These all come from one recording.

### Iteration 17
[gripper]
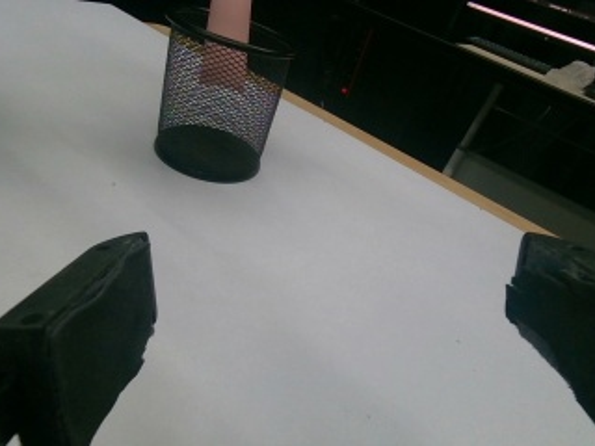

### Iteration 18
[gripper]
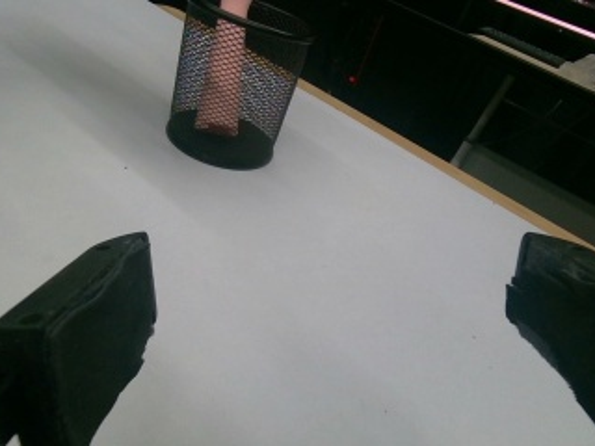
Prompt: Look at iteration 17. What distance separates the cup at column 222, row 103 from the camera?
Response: 26.2 cm

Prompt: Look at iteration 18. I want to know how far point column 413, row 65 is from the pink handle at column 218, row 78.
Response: 162.6 cm

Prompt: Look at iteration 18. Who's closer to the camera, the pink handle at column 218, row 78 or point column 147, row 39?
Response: The pink handle at column 218, row 78

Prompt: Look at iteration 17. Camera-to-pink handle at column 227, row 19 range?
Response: 28.6 cm

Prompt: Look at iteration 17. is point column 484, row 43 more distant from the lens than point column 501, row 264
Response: Yes

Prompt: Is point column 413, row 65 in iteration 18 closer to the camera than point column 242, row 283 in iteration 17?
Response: No

